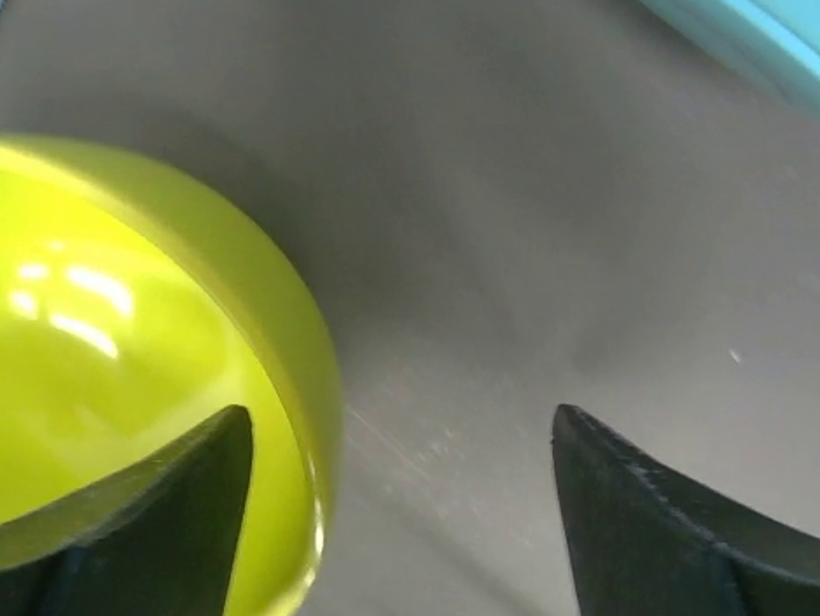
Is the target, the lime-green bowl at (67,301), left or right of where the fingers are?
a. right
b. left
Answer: b
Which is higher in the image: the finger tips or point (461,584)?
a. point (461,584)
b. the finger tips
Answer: b
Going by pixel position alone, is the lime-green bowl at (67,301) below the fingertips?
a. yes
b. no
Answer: b
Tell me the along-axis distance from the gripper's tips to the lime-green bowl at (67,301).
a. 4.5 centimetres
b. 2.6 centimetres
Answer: b
